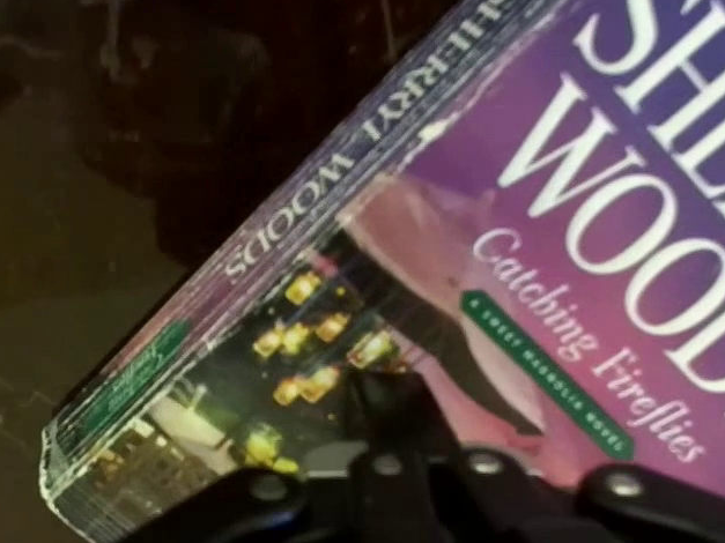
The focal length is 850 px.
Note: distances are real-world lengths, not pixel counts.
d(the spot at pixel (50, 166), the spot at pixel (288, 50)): 0.054 m.
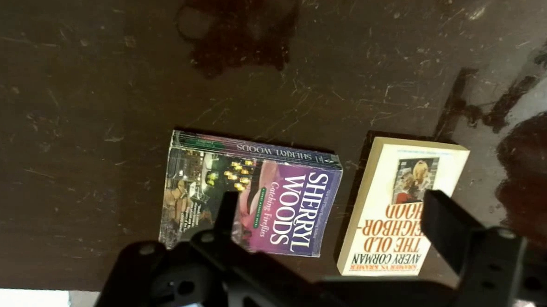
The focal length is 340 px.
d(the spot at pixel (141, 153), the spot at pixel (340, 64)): 0.208 m.
